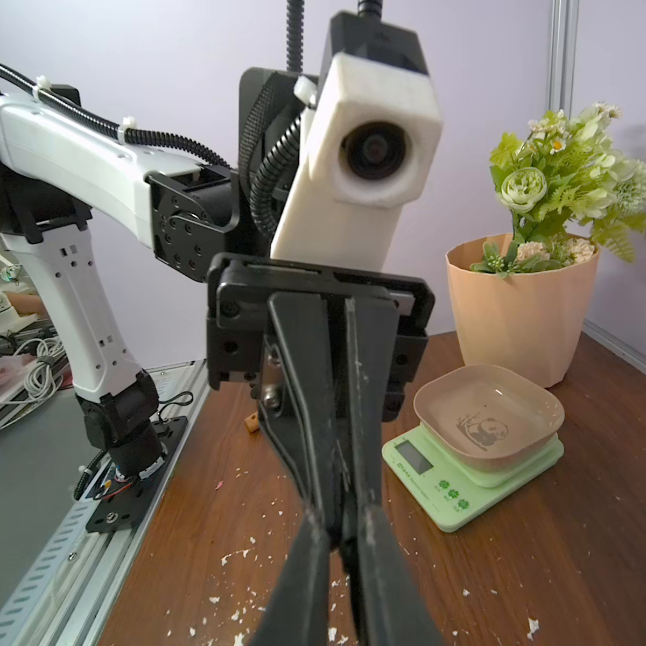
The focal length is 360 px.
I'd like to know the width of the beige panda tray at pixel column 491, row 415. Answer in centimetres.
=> 13.9
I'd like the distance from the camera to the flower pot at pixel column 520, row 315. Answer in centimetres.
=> 46.3
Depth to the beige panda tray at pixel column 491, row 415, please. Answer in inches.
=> 17.5
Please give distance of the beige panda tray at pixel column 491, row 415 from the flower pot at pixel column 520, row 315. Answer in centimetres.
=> 12.5
